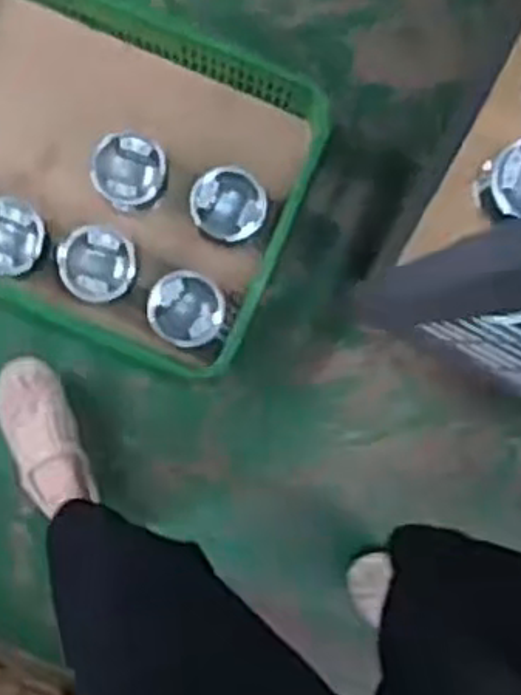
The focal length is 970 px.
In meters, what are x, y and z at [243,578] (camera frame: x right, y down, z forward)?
(-0.025, 0.329, 1.393)

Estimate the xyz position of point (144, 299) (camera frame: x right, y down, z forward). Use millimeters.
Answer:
(-157, -65, 1301)

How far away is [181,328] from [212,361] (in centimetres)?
6.8

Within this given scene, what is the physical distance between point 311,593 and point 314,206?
0.55 meters

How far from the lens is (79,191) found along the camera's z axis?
4.462 ft

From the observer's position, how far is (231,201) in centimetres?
128.5

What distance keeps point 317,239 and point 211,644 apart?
2.541 feet

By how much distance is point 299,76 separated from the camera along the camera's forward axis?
4.360 feet

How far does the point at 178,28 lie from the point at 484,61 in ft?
1.44

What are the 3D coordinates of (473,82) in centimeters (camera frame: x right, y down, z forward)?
(30.3, -37.6, 136.9)

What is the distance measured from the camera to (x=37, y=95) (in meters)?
1.36

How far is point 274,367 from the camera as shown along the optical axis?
1.40 meters

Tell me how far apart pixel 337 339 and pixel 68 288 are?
393 millimetres

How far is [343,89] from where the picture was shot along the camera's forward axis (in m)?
1.39

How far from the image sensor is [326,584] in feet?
4.57

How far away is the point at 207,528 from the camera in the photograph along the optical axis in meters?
1.40

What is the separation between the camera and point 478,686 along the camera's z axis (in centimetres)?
49.3

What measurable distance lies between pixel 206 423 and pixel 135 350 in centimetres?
15.1
